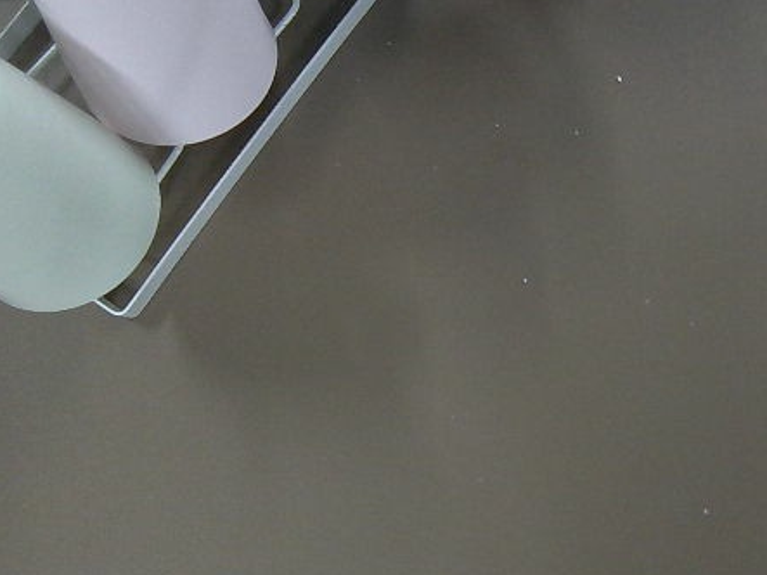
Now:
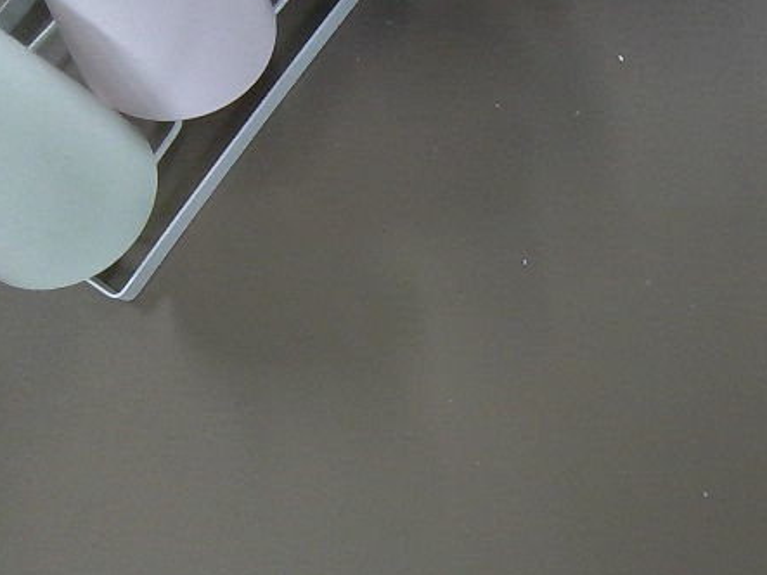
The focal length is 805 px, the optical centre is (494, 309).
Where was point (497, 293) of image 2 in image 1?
[497, 311]
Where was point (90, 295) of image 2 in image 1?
[96, 314]
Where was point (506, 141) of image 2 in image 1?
[505, 160]
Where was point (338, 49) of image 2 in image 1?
[339, 70]
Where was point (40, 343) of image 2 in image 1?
[44, 362]
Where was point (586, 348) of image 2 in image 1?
[585, 366]
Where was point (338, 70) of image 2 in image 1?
[339, 91]
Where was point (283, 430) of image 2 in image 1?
[284, 448]
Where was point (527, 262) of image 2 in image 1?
[526, 280]
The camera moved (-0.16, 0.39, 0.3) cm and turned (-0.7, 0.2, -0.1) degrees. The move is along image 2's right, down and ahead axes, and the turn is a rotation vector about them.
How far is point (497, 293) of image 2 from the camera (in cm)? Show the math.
In image 1: (497, 311)
Lens distortion: small
Without the rotation = (497, 311) rotated by (0.7, -0.2, 0.1) degrees = (494, 301)
Shift in y = 301 − 293 = 8 px, too small to triangulate
Estimated depth ≈ 38.5 cm
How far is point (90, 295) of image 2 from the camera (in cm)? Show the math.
In image 1: (96, 314)
Lens distortion: small
Without the rotation = (96, 314) rotated by (0.7, -0.2, 0.1) degrees = (92, 303)
Shift in y = 303 − 295 = 8 px, too small to triangulate
Estimated depth ≈ 38.1 cm
